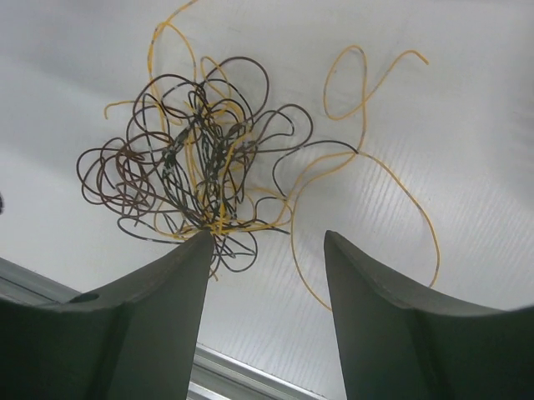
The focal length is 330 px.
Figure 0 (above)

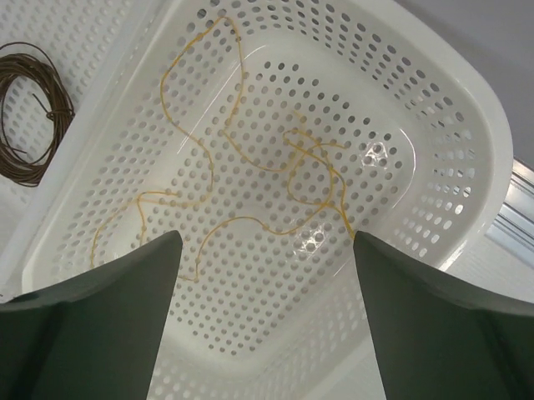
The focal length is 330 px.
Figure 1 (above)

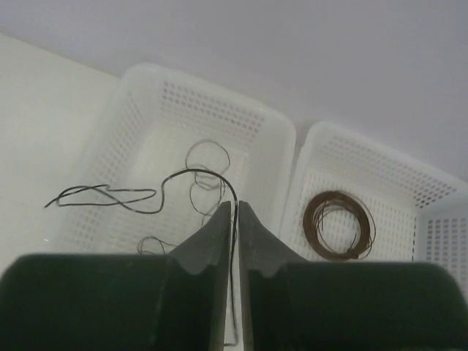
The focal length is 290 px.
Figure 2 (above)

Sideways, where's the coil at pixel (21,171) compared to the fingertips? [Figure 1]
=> Left 26.8 cm.
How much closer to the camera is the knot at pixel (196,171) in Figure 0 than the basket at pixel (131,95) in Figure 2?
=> 11.8 cm.
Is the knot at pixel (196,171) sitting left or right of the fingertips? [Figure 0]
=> Left.
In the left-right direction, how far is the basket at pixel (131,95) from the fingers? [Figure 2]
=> Left 14.5 cm.
